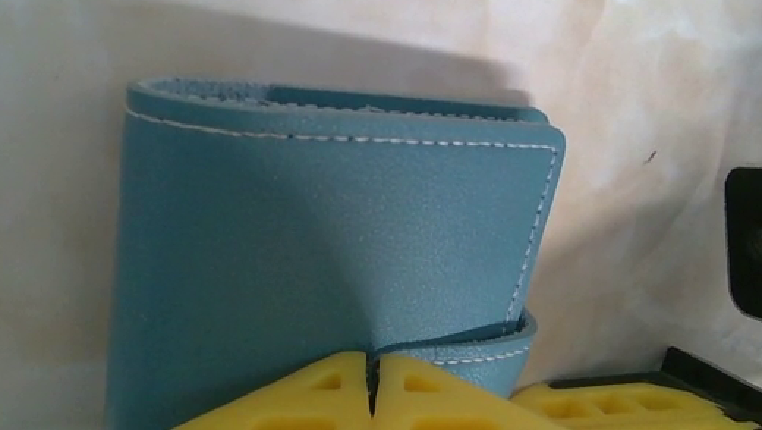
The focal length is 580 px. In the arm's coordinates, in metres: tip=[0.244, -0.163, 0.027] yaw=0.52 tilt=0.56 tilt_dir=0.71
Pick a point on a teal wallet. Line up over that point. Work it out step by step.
Teal wallet: at (334, 242)
Where the gripper would land: (324, 330)
Offset right in the picture ≈ -0.005 m
Offset up in the picture ≈ 0.027 m
Picture right, in the arm's axes = (cos(yaw), sin(yaw)) = (cos(0.52), sin(0.52)) = (0.868, 0.497)
Picture up, in the arm's axes = (-sin(yaw), cos(yaw)) = (-0.497, 0.868)
Move = offset right × picture right + offset up × picture up = -0.005 × (0.868, 0.497) + 0.027 × (-0.497, 0.868) = (-0.018, 0.021) m
Target = tip + move = (0.244, -0.163) + (-0.018, 0.021) = (0.226, -0.142) m
Length of the move = √((-0.018)² + 0.021²) = 0.028 m
Lined up before the move (within 0.02 m)? 0.028 ≥ 0.02, so no
